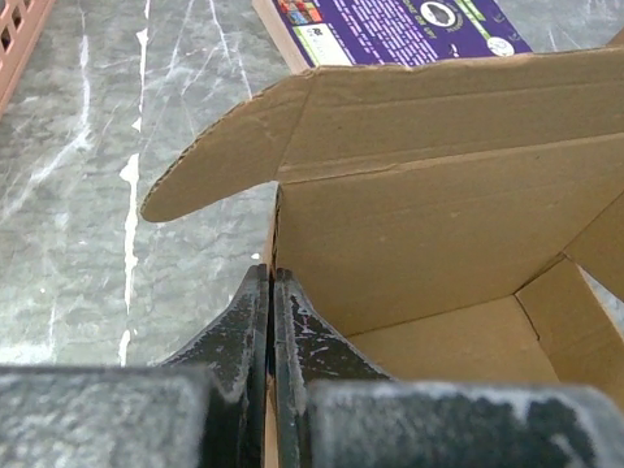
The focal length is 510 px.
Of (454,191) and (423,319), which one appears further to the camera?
(423,319)

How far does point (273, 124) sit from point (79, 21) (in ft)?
1.007

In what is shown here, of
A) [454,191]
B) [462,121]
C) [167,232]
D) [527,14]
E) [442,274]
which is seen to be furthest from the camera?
[527,14]

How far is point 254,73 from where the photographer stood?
0.363m

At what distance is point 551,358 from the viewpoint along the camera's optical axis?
29.0cm

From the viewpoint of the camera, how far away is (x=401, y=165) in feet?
0.502

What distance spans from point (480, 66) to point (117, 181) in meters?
0.228

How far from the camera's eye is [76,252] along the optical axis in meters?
0.265

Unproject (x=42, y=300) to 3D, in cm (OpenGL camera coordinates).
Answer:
(-13.6, -3.4, -24.7)

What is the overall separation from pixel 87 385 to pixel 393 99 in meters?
0.109

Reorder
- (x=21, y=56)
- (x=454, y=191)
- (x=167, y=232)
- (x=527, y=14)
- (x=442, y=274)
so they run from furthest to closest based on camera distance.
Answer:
(x=527, y=14), (x=21, y=56), (x=167, y=232), (x=442, y=274), (x=454, y=191)

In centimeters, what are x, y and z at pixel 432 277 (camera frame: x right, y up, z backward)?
(5.5, -2.0, -23.9)

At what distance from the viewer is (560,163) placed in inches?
7.26

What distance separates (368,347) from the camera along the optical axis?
0.273 meters

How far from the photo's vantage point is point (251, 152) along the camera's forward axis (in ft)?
0.411

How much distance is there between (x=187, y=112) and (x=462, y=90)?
23.7cm

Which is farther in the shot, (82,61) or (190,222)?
(82,61)

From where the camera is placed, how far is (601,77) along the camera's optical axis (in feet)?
0.483

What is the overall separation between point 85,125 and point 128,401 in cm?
31.3

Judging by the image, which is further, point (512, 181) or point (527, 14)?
point (527, 14)

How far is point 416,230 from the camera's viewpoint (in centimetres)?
19.3

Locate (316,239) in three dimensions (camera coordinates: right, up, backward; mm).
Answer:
(1, -2, -177)

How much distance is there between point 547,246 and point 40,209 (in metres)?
0.264
